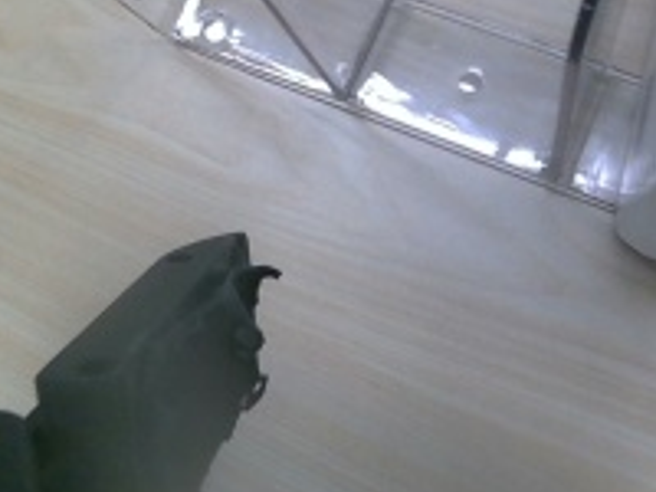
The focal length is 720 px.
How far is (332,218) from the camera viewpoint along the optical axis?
257mm

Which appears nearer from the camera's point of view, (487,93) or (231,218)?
(487,93)

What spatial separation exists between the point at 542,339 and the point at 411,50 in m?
0.11

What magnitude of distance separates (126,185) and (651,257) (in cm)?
19.2

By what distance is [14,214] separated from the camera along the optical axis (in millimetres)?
296

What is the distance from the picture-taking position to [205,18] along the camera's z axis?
28.1 centimetres

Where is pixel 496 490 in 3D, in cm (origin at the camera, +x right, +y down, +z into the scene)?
(5.6, 8.0, 23.0)

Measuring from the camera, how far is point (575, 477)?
0.730 ft

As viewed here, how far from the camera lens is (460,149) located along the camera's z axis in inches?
9.67

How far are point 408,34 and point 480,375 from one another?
0.407 ft

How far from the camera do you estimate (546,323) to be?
0.23m

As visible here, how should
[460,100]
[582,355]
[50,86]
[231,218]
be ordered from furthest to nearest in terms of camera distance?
[50,86] → [231,218] → [460,100] → [582,355]

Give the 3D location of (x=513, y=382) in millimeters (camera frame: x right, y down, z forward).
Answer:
(62, 45, 232)

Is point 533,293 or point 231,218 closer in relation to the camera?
point 533,293

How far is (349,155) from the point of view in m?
0.26

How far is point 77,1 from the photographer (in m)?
0.30

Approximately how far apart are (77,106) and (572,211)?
19.3 cm
